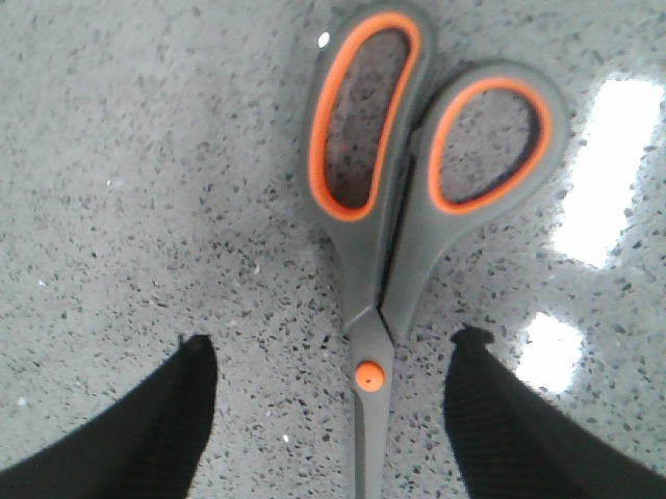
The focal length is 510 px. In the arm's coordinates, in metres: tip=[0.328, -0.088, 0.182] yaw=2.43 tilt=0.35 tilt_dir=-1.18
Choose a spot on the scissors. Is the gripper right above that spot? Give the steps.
Scissors: pixel (389, 238)
Where the gripper would land: (383, 297)
Gap right in the image ≈ 0.000 m
Gap up in the image ≈ 0.020 m
Image right, in the arm's axes = (cos(yaw), sin(yaw)) = (cos(2.43), sin(2.43)) = (-0.757, 0.653)
Image up, in the arm's axes = (-sin(yaw), cos(yaw)) = (-0.653, -0.757)
Move = gap right * image right + gap up * image up = 0.000 * (-0.757, 0.653) + 0.020 * (-0.653, -0.757) = (-0.013, -0.015) m
New position = tip + move = (0.328, -0.088) + (-0.013, -0.015) = (0.315, -0.103) m
Distance to move = sqrt((-0.013)^2 + (-0.015)^2) = 0.01985 m
Lined up (within 0.02 m)? 0.01985 < 0.02, so yes
